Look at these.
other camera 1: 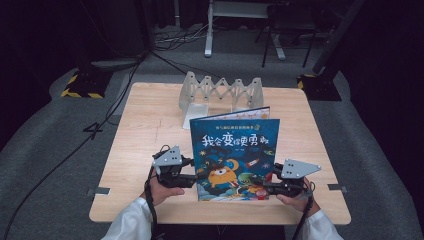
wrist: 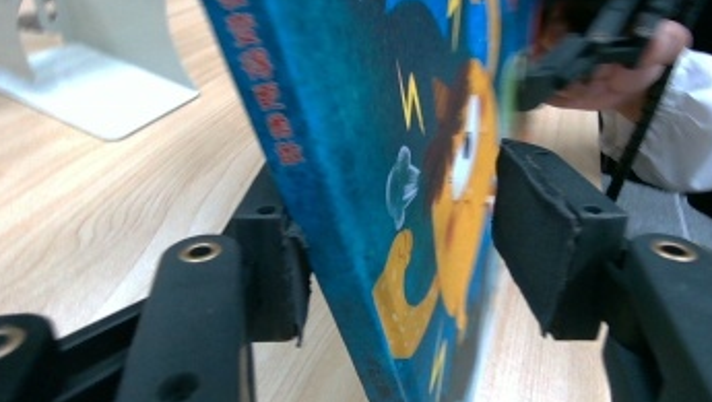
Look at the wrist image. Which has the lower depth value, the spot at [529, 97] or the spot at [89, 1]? the spot at [529, 97]
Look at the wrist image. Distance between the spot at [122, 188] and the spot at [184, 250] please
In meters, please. 0.229 metres
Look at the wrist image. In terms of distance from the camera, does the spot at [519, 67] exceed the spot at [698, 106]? no
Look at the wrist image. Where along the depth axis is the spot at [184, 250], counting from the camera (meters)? 0.076 metres
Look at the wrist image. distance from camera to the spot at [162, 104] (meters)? 0.344 metres
